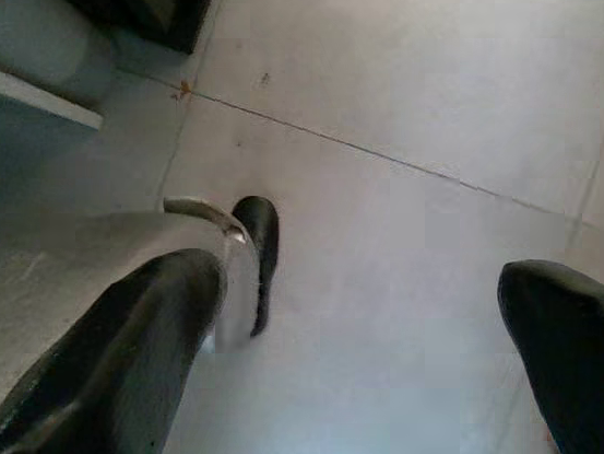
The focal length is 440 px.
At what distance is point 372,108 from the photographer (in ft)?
1.975

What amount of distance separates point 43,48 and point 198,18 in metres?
0.194

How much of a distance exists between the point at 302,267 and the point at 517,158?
33.8cm

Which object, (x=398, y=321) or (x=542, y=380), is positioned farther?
(x=398, y=321)

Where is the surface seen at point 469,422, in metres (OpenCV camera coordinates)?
(0.244, 0.286, 0.630)

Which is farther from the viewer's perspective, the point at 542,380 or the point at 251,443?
the point at 251,443

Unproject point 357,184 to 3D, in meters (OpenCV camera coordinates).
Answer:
(0.077, -0.058, 0.611)

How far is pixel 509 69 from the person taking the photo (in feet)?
1.959

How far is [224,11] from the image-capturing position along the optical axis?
594 millimetres

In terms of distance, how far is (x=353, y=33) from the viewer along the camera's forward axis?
593 mm

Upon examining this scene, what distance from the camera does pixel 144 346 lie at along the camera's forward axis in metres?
0.067

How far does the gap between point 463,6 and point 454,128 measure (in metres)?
0.166

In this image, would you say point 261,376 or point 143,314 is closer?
point 143,314

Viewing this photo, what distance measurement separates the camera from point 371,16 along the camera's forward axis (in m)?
0.590

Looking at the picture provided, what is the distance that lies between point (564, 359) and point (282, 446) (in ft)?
2.192

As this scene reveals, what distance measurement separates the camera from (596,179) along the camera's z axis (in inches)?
23.53

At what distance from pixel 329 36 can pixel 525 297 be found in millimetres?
573

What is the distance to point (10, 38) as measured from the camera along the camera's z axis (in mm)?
435

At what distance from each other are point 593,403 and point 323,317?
569 millimetres

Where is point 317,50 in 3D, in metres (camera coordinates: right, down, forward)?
(0.020, -0.239, 0.597)

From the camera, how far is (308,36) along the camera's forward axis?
0.595m
